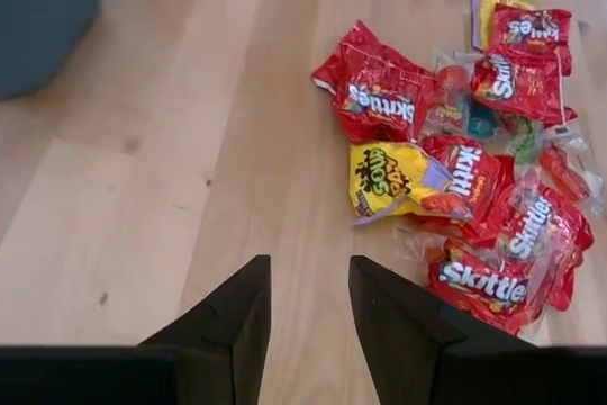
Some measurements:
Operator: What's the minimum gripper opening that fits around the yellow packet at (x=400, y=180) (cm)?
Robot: 4
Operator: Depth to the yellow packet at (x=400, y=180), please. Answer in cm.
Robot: 22
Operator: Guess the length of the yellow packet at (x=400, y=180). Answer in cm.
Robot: 6
